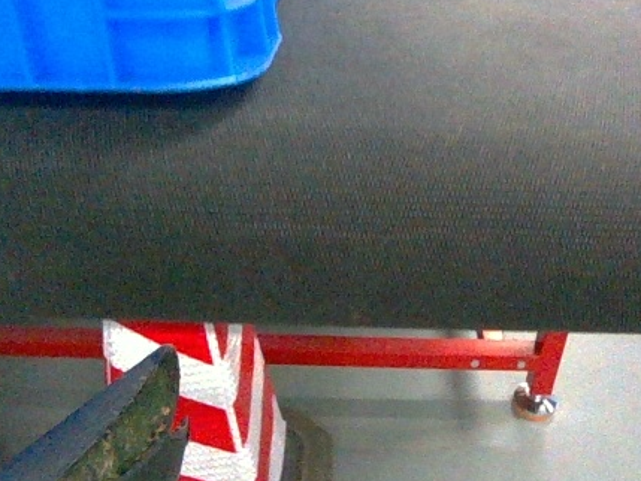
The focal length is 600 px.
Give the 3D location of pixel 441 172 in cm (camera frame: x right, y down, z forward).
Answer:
(4.0, -2.3, 19.5)

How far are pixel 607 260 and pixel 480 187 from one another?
0.159 ft

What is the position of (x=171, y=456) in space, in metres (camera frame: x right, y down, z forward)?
(-0.022, 0.032, 0.090)

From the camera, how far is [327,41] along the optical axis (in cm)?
30.6

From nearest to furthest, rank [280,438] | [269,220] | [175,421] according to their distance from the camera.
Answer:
1. [175,421]
2. [269,220]
3. [280,438]

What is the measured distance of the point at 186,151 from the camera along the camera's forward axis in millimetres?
206

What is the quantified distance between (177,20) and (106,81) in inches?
1.31

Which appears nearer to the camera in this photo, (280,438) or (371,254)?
(371,254)

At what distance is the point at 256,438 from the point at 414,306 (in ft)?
2.236

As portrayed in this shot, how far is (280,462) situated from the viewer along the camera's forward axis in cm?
96.1

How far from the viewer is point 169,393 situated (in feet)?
0.305

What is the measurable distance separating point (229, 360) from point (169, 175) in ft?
1.685

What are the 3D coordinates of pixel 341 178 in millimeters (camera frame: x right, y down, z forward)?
(7, -21, 198)

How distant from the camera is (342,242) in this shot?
0.194 m

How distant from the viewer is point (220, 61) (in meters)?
0.206

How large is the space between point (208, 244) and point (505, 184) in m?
0.098

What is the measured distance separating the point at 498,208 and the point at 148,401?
0.136m

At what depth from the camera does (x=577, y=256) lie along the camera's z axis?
0.190 m

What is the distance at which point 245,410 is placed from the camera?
804 millimetres

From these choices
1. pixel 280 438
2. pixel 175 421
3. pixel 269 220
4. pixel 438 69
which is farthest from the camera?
pixel 280 438

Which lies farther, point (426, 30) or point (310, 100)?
point (426, 30)

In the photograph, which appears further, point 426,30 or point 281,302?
point 426,30

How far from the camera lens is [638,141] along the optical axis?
203 mm
